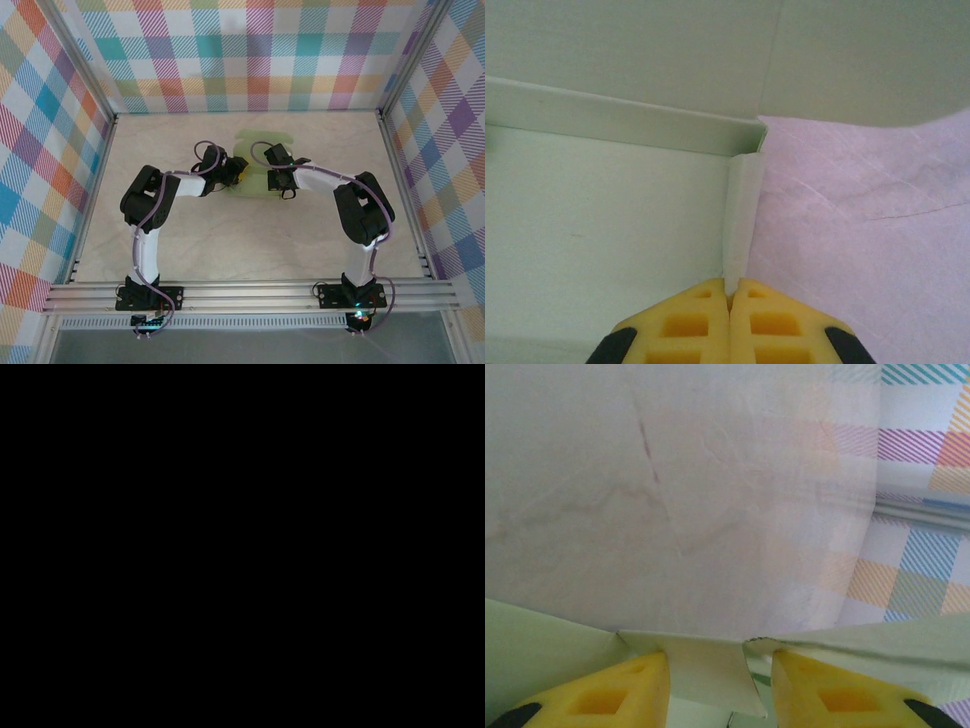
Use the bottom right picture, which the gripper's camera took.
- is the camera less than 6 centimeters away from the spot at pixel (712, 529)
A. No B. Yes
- A
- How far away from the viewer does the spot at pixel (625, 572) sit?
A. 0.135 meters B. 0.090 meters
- B
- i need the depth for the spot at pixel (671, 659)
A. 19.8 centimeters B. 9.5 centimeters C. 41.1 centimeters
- B
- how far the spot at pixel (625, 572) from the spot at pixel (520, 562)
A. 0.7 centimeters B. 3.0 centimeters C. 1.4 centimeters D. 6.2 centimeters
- B
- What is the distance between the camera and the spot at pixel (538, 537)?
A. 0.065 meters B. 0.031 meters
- A
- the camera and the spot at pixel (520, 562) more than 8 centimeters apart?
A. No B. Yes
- A
